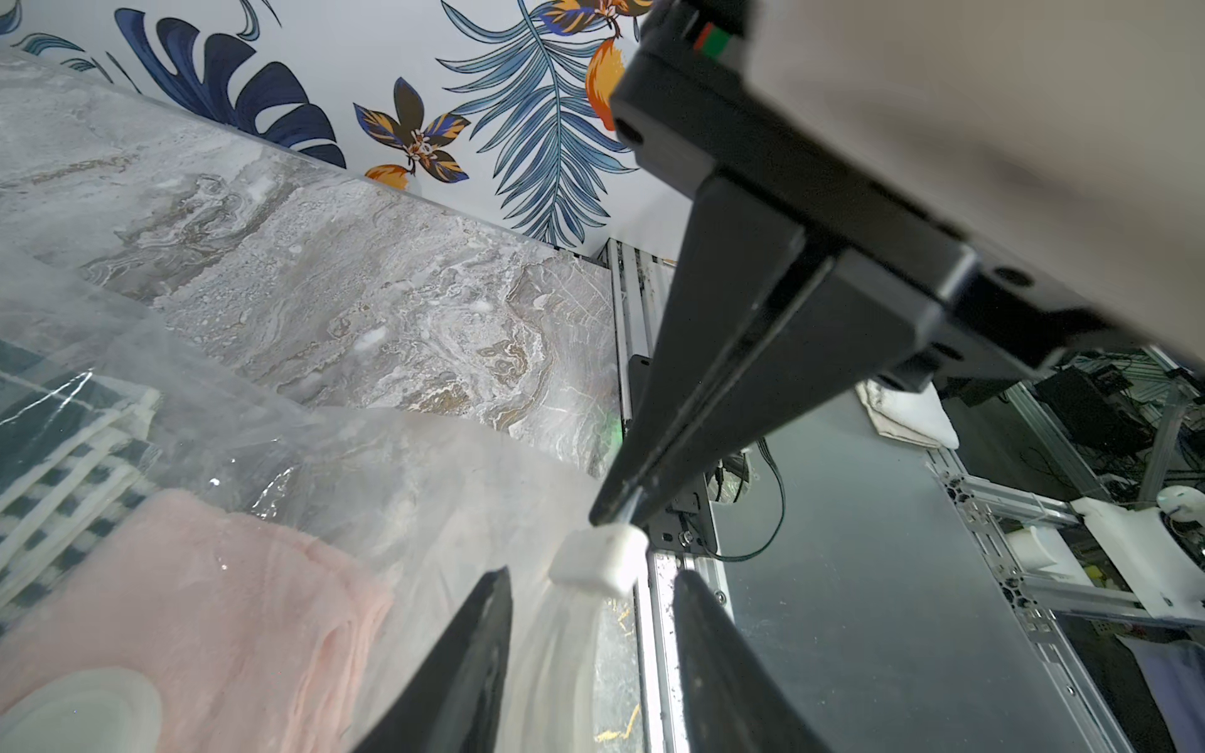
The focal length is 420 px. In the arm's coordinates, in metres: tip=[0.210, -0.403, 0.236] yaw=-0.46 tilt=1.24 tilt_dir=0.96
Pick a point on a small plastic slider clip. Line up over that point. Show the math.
Small plastic slider clip: pixel (599, 553)
Going straight down, the gripper lands at: (594, 594)
Gap right in the image: about -0.003 m
Gap up in the image: about 0.004 m
Image right, in the arm's axes = (cos(yaw), sin(yaw)) = (cos(-0.46), sin(-0.46)) = (0.896, -0.444)
Image up, in the arm's axes = (-sin(yaw), cos(yaw)) = (0.444, 0.896)
Move = gap right * image right + gap up * image up = -0.003 * (0.896, -0.444) + 0.004 * (0.444, 0.896) = (-0.001, 0.005) m
Target = tip + move = (0.210, -0.403) + (-0.001, 0.005) = (0.209, -0.398) m
Distance to move = sqrt((-0.001)^2 + 0.005^2) = 0.005 m
Lined up already (within 0.02 m)? 0.005 < 0.02, so yes
